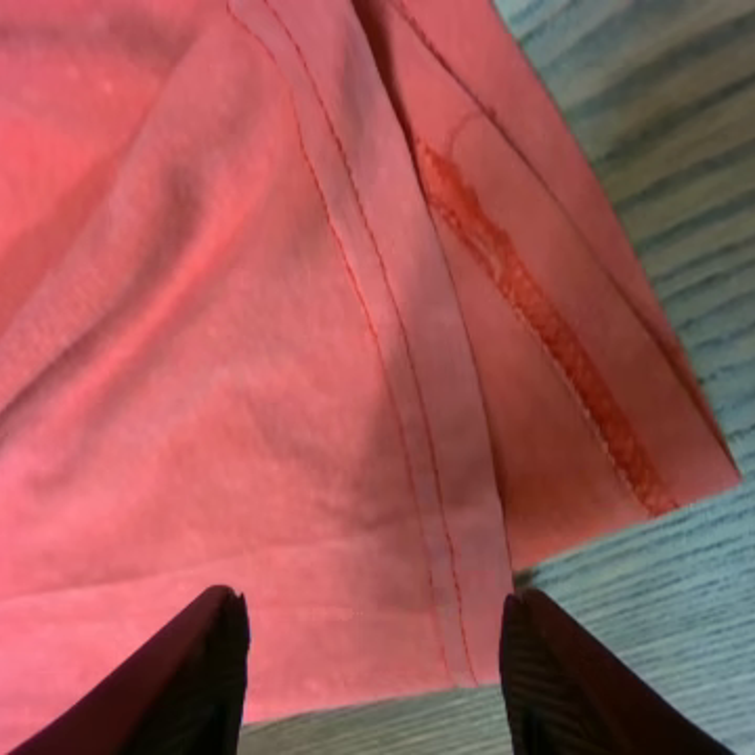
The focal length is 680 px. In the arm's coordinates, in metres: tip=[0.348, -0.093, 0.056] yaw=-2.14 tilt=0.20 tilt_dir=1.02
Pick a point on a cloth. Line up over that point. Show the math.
Cloth: at (183, 313)
Spot straight below the gripper: (428, 416)
Error right in the picture ~ -0.056 m
Error up in the picture ~ 0.020 m
Picture right, in the arm's axes = (cos(yaw), sin(yaw)) = (cos(-2.14), sin(-2.14)) = (-0.539, -0.842)
Picture up, in the arm's axes = (-sin(yaw), cos(yaw)) = (0.842, -0.539)
Move = error right * picture right + error up * picture up = -0.056 * (-0.539, -0.842) + 0.020 * (0.842, -0.539) = (0.047, 0.036) m
Target = tip + move = (0.348, -0.093) + (0.047, 0.036) = (0.395, -0.057) m
Length of the move = sqrt(0.047**2 + 0.036**2) = 0.059 m
Lined up already (within 0.02 m)? 0.059 >= 0.02, so no
